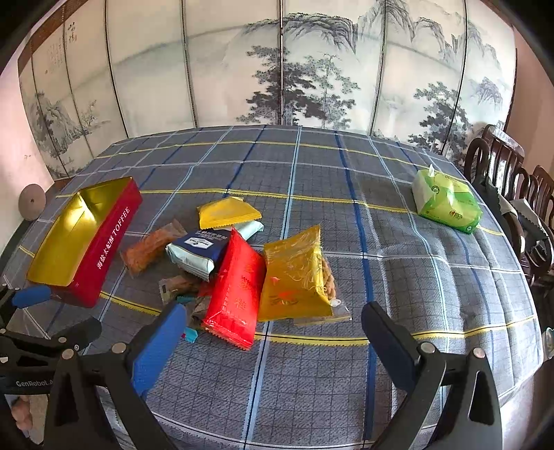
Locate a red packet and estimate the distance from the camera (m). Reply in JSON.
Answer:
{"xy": [237, 291], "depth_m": 0.179}

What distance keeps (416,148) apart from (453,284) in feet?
1.71

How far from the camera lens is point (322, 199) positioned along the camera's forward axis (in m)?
0.33

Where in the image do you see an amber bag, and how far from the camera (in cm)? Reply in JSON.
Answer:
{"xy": [294, 273], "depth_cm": 19.4}

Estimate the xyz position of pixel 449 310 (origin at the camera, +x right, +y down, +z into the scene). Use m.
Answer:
(0.213, 0.086, 0.180)

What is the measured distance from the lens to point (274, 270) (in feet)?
0.68

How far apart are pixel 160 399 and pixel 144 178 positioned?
426mm

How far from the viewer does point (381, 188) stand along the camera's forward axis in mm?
353

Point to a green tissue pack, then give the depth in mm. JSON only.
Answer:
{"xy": [447, 201], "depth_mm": 262}

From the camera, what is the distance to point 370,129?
3.145 ft

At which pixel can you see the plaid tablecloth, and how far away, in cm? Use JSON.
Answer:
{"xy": [312, 381], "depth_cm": 15.7}

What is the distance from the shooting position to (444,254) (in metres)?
0.24

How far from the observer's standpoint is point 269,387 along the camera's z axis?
0.506 feet

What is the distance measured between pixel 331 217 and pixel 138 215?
1.035ft

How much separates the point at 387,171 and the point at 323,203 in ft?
0.69

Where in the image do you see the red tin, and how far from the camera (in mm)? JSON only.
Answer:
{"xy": [114, 242], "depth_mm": 256}

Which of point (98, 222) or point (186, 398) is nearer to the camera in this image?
point (186, 398)

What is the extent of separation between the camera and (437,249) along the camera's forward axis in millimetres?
244

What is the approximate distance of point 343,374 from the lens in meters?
0.16

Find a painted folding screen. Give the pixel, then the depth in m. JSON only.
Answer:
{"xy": [277, 69], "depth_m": 0.749}

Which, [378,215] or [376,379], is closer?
[376,379]

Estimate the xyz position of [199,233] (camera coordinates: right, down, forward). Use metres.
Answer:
(-0.080, -0.006, 0.224)
